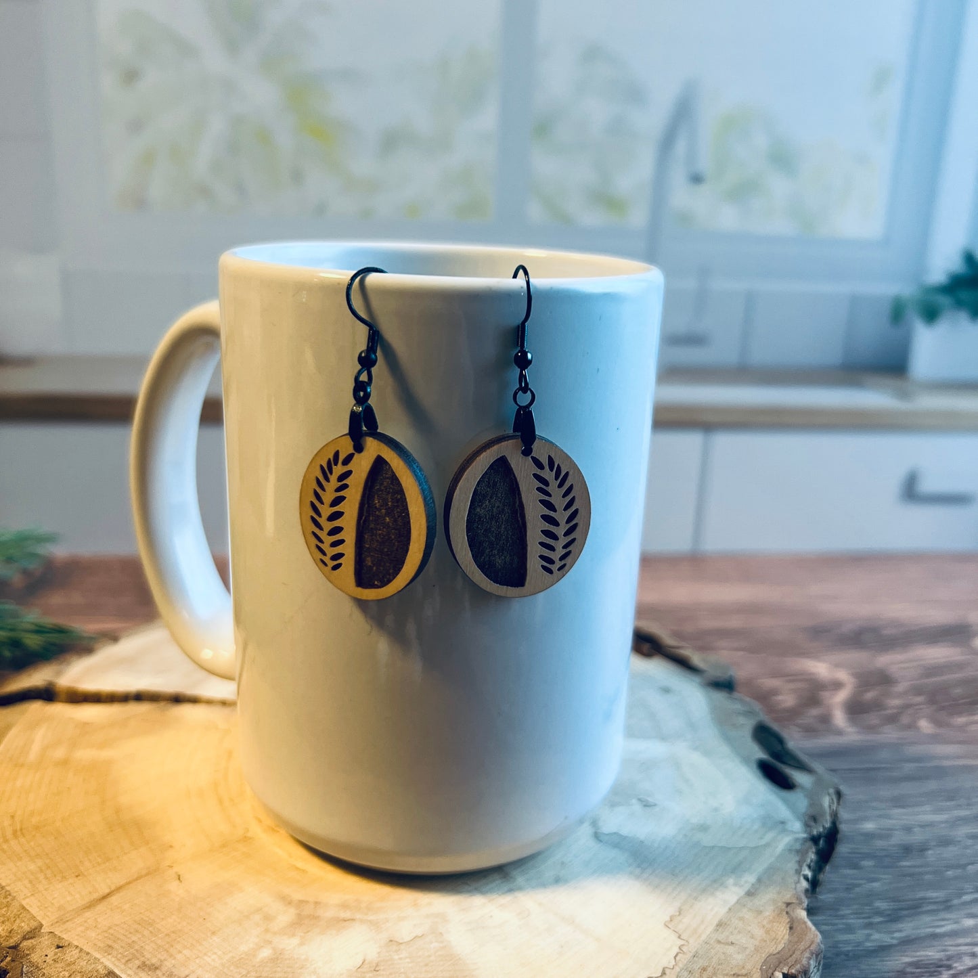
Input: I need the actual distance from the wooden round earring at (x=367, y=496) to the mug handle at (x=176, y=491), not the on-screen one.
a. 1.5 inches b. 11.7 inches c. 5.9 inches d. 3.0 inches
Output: d.
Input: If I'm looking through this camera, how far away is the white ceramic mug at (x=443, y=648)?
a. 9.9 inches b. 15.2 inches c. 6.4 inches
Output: a.
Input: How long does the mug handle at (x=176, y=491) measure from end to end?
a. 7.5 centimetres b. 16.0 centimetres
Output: a.
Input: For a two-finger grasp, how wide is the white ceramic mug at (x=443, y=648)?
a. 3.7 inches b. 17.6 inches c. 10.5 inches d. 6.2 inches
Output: a.
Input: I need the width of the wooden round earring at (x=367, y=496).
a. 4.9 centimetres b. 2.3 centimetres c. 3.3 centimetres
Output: b.
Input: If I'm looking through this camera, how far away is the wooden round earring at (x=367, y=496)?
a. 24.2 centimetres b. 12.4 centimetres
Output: a.
